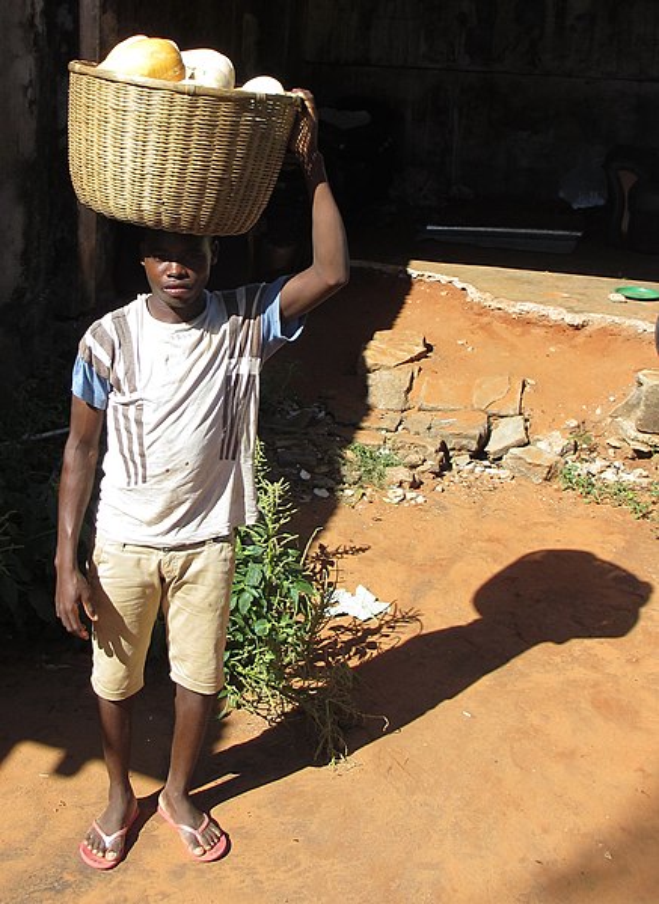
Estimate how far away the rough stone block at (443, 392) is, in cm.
709.4
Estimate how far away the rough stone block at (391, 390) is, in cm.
704.7
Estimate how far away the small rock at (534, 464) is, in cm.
642.2
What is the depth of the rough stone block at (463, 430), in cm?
658.2
